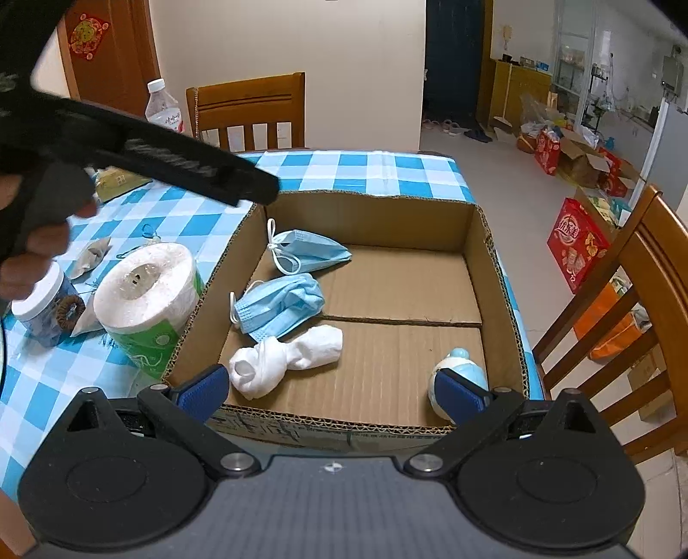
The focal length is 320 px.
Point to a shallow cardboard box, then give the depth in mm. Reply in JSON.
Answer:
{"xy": [379, 211], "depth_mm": 344}

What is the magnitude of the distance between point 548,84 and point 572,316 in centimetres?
350.6

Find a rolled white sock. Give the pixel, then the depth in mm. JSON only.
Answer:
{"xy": [284, 355], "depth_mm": 246}

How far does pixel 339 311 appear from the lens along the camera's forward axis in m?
0.309

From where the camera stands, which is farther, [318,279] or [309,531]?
[318,279]

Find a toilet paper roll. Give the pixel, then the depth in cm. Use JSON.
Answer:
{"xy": [146, 293], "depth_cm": 22.0}

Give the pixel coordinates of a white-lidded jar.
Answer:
(43, 310)

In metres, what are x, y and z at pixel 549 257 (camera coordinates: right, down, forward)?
(1.198, -0.210, 1.488)

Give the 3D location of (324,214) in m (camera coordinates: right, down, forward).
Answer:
(-0.011, -0.092, 0.355)

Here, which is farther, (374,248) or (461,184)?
(461,184)

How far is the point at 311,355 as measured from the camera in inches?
10.01

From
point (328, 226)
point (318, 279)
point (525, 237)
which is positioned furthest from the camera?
point (525, 237)

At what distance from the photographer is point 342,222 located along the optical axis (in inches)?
14.17

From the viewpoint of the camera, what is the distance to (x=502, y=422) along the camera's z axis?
7.5 cm

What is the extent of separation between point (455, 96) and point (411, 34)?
6.649 ft

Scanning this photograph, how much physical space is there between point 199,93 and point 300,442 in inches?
40.18

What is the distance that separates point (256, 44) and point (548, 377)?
217.1 cm

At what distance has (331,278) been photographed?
0.341 metres

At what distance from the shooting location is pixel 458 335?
0.282 m

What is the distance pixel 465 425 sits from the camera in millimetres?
75

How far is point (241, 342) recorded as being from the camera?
285 millimetres
